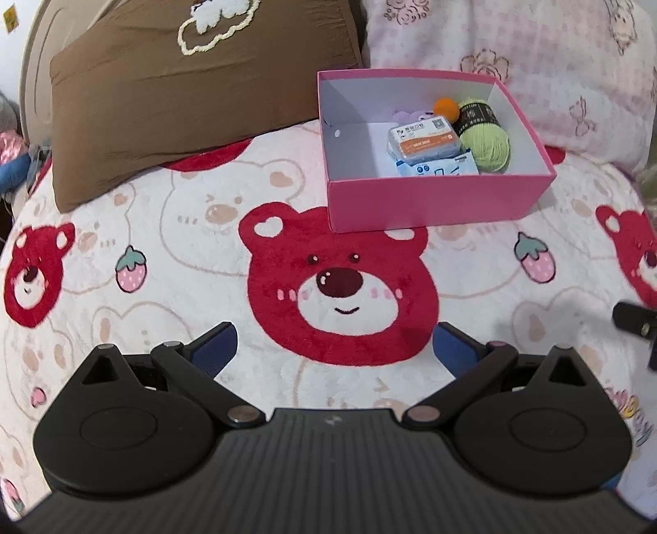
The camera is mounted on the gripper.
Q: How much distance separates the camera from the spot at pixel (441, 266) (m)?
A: 0.367 metres
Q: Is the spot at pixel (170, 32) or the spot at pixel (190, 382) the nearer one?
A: the spot at pixel (190, 382)
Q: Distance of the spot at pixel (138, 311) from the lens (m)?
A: 0.354 metres
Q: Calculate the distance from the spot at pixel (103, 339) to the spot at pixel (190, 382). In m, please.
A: 0.396 metres
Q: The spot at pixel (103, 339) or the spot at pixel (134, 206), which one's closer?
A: the spot at pixel (103, 339)
